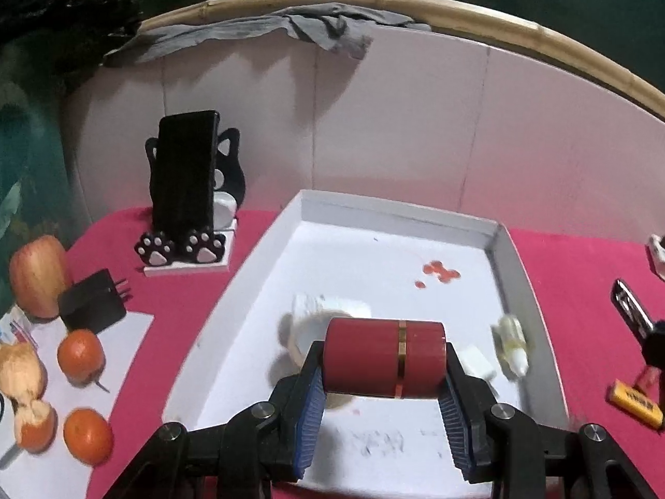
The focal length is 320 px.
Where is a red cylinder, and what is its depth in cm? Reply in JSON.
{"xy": [371, 356], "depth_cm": 10.1}
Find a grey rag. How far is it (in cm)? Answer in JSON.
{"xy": [336, 26], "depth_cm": 26.0}
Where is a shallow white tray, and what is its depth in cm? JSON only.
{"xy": [362, 248], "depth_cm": 35.6}
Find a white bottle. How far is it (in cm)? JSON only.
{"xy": [515, 349], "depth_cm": 24.3}
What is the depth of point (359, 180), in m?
0.387
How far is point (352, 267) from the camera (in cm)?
33.0
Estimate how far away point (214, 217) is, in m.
0.324
